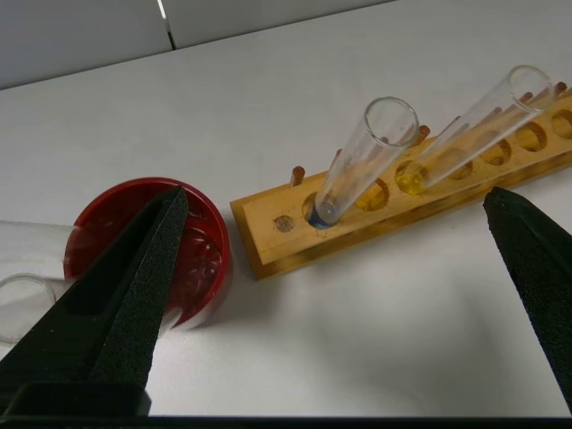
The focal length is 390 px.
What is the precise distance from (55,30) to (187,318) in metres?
0.247

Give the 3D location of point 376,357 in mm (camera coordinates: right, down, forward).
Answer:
(67, 105, 279)

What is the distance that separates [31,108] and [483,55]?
416 millimetres

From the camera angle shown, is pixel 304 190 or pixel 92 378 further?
pixel 304 190

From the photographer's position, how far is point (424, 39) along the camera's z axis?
37.3cm

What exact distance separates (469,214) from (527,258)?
23.8cm

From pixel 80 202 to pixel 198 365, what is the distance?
0.154 m

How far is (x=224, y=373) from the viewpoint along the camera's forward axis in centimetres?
27.1

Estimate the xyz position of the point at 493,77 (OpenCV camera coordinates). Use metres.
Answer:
(0.203, -0.134, 0.363)

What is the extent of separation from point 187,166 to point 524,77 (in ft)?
0.804

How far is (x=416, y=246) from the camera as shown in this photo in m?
0.306

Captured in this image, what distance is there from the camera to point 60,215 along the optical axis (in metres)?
0.299

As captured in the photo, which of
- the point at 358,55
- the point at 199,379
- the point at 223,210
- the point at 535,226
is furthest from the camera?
the point at 358,55

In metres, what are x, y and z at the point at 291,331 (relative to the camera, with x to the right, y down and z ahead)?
(0.005, 0.085, 0.281)

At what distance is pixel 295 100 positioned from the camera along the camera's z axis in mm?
341

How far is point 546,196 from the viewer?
32.8 centimetres

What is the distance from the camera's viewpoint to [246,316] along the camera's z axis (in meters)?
0.283

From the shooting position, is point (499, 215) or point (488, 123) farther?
point (488, 123)

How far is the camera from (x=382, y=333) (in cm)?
28.4

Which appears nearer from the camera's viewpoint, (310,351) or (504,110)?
(504,110)

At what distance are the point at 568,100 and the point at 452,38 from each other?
161 millimetres

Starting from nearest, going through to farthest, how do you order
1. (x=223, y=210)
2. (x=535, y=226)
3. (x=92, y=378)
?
(x=92, y=378)
(x=535, y=226)
(x=223, y=210)

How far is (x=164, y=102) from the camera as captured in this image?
13.14 inches
